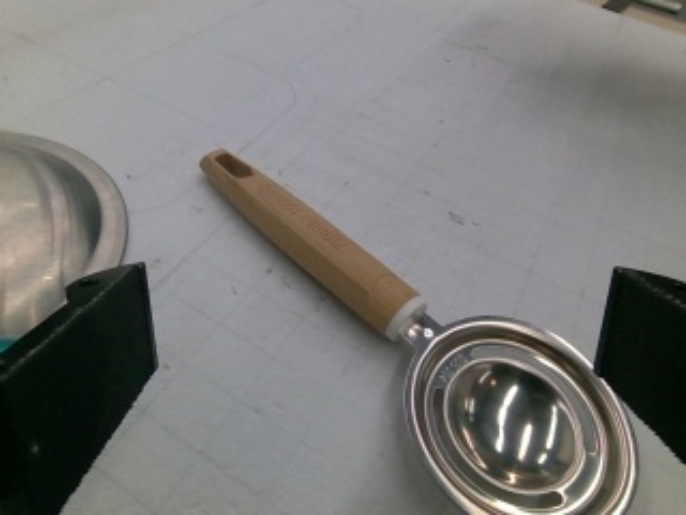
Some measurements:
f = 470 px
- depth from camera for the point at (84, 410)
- ~68 mm.
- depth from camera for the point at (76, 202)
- ~193 mm.
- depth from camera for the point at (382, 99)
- ~289 mm.
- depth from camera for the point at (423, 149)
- ~262 mm.
